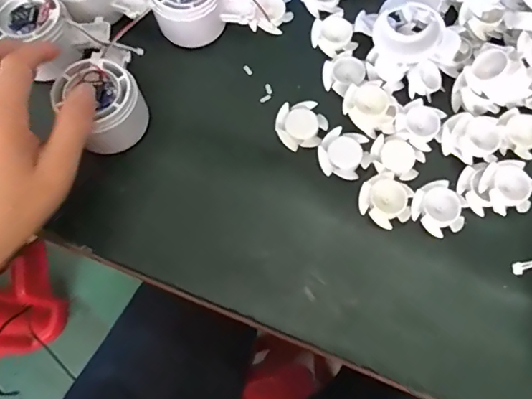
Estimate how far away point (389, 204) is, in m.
0.363
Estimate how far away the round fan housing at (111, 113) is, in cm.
36.1
